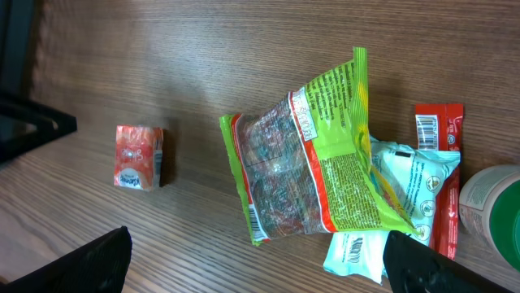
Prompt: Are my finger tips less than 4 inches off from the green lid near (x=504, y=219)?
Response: no

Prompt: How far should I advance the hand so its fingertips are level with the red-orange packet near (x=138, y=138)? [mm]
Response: Still 203 millimetres.

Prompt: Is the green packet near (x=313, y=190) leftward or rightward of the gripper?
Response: Right, that's it.

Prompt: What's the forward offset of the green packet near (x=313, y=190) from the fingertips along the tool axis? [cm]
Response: Roughly 11.3 centimetres.

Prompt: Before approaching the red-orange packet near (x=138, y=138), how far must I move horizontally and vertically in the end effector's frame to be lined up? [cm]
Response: It's 13.7 centimetres left and 4.6 centimetres down.

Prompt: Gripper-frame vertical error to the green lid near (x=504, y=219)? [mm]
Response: It's 29 millimetres down.

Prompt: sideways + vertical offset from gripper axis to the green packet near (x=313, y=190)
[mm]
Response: Go 46 millimetres right and 54 millimetres down.

